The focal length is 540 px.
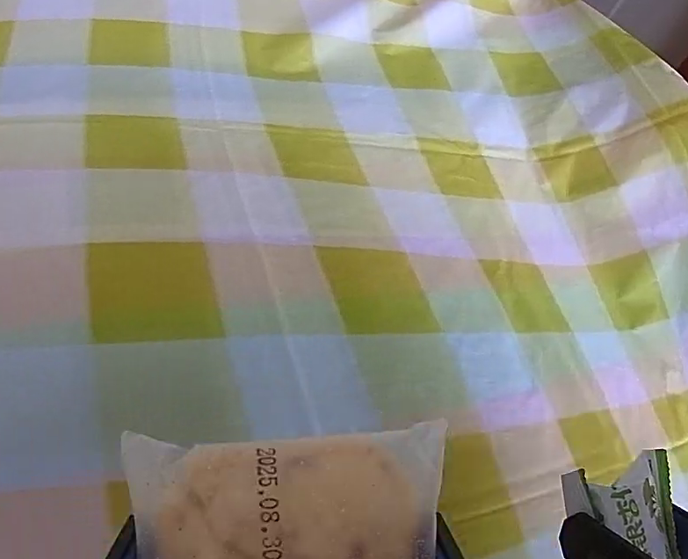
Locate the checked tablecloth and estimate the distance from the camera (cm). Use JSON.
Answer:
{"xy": [107, 204], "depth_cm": 24.4}

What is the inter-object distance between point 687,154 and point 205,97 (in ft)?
1.22

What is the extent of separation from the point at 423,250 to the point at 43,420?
0.22m

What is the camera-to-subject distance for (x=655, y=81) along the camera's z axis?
40.6cm

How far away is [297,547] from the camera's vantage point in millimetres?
104

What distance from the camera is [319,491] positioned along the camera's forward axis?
11.2cm

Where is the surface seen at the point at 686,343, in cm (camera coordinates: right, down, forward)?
(26.5, 3.4, 35.6)

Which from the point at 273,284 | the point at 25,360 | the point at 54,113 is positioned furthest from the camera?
the point at 54,113

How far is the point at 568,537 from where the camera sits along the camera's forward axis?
154 mm

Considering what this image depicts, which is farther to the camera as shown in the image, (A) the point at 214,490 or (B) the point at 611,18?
(B) the point at 611,18

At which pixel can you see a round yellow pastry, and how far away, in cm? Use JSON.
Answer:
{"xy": [284, 526], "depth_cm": 10.6}

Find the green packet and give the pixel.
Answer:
(640, 516)

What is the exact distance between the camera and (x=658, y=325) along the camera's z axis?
0.36m

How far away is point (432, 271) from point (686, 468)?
22.5 cm

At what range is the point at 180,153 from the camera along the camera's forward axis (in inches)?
11.43

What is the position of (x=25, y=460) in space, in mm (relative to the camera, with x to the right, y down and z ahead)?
(-106, 57, 151)

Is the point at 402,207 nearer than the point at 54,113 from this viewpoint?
No

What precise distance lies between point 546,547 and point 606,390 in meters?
0.13

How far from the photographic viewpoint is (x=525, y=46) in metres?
0.48

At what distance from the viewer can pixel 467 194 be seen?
1.227ft
